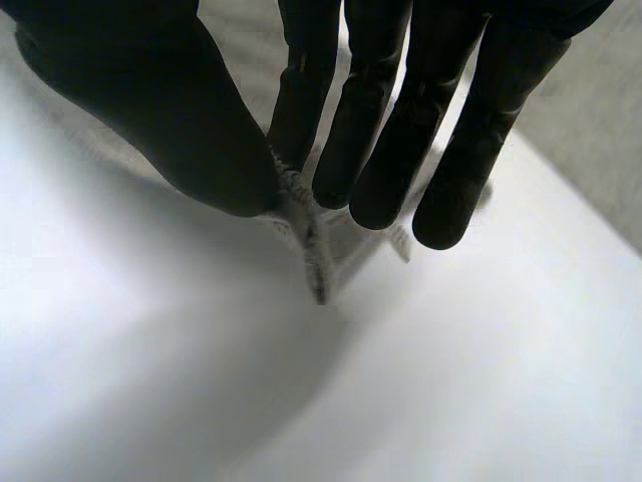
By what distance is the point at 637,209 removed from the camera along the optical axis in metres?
0.548

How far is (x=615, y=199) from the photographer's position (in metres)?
0.562

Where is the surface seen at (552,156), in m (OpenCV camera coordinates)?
(0.359, -0.125, 0.599)

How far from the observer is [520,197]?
0.517 m

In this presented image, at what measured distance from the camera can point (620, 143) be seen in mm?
538

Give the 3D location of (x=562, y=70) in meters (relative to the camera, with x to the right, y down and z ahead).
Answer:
(0.348, -0.237, 0.556)

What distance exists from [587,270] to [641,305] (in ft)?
0.304

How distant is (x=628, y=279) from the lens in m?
0.524

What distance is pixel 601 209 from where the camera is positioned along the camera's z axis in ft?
1.894

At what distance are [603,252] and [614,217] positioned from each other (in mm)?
77

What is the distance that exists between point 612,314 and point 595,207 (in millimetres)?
178

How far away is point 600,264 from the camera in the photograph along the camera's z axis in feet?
1.687

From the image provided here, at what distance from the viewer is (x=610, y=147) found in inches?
21.50

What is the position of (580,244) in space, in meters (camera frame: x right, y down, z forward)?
(0.347, 0.009, 0.517)

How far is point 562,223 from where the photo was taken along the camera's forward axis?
20.66 inches
